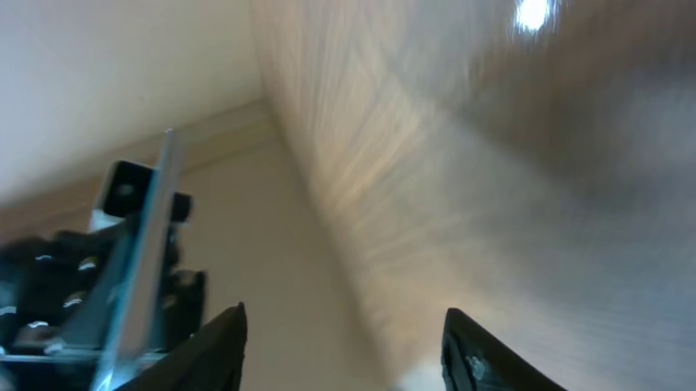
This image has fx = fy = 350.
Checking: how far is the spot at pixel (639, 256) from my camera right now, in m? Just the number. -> 0.137
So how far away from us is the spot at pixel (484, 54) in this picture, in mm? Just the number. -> 168
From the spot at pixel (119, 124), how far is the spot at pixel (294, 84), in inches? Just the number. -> 17.8
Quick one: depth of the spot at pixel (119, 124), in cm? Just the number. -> 74.4
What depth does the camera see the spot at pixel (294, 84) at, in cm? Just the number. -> 54.0
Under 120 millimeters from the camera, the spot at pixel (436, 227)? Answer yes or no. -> no
